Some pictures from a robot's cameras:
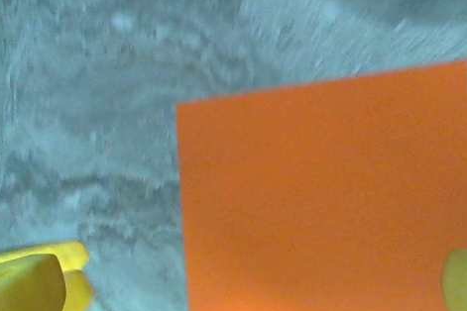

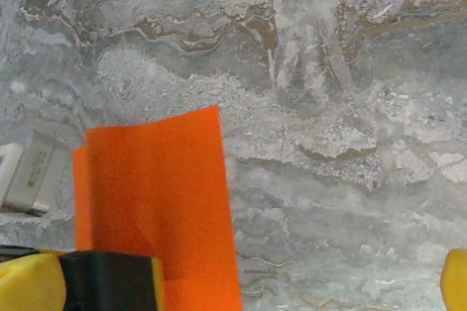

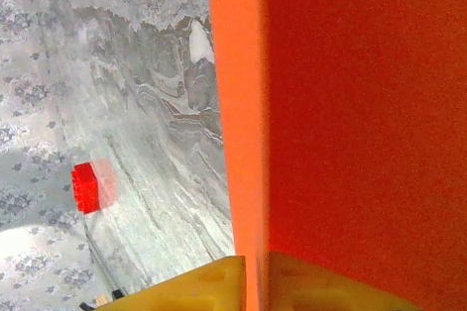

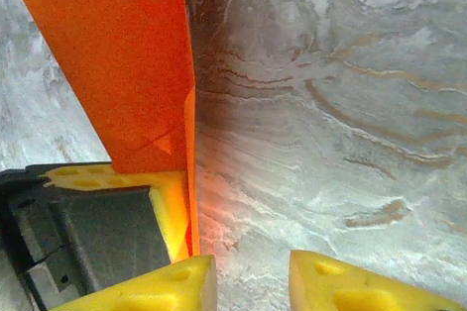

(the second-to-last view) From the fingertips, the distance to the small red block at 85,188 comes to 0.415 m.
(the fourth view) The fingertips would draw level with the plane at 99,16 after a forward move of 0.087 m.
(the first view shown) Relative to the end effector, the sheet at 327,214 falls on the right.
